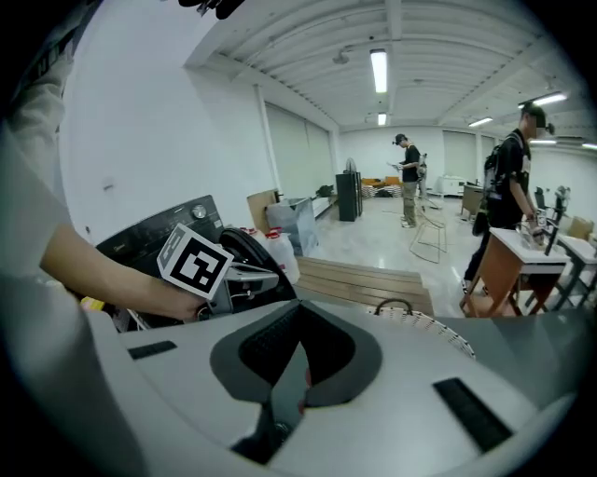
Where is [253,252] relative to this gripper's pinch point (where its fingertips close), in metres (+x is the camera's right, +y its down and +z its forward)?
(-0.147, 0.008, 0.328)

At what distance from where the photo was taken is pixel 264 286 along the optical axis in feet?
0.750

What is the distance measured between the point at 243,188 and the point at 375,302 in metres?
1.894

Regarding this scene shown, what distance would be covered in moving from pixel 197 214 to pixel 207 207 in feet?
0.250

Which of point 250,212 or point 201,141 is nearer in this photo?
point 201,141

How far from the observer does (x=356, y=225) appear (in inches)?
114.01

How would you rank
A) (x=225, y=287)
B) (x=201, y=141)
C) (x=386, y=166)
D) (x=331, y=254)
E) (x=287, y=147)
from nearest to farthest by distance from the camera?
(x=225, y=287) < (x=201, y=141) < (x=331, y=254) < (x=287, y=147) < (x=386, y=166)

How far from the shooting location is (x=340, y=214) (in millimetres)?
3254

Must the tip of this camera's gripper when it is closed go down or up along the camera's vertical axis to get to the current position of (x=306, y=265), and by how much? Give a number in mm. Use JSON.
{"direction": "down", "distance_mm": 347}

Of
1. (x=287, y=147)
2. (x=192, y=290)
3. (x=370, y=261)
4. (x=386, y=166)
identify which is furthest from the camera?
(x=386, y=166)

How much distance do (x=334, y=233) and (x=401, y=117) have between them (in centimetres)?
510.1

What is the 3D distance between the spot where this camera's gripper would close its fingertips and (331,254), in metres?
2.022

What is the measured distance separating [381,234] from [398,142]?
72.39 inches

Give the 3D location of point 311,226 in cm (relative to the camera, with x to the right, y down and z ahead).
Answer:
(14.2, -9.1, 213.5)

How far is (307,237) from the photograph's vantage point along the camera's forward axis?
2.052 meters

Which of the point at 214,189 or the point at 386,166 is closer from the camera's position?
the point at 214,189

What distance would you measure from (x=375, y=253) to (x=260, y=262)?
6.220ft

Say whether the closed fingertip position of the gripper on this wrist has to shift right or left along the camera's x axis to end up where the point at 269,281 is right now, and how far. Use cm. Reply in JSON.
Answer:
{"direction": "left", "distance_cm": 5.0}

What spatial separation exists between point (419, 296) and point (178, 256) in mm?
1458

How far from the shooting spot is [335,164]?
519.7 cm

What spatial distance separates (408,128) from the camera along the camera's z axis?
3771 millimetres

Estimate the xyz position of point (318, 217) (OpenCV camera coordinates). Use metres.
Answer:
(0.455, -0.415, 3.790)

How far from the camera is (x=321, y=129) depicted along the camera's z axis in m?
4.276

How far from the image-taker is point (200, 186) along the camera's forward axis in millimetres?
1209

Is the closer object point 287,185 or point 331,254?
point 331,254

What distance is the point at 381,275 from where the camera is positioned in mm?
1297

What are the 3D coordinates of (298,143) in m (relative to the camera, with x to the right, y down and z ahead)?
(-0.090, -2.171, 3.077)
